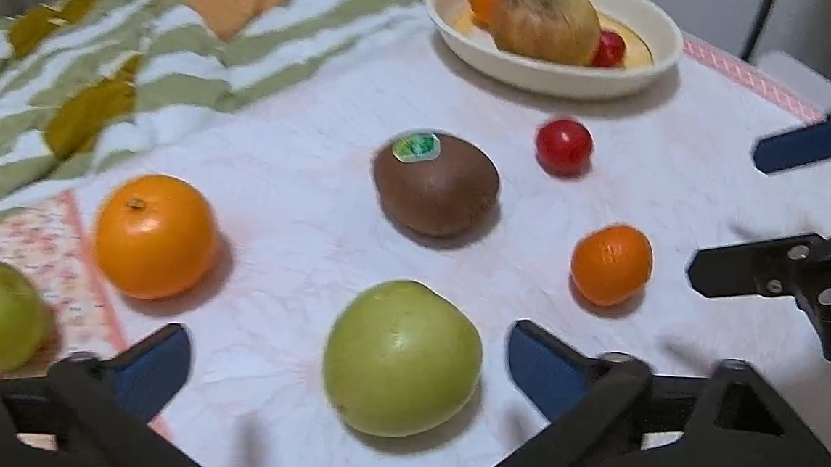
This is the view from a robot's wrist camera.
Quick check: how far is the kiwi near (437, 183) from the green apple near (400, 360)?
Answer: 9.6 cm
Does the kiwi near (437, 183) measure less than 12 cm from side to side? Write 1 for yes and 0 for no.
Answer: 1
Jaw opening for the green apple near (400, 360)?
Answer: 5.2 cm
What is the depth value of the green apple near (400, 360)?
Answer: 16.4 cm
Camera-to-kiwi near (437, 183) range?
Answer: 23.7 cm
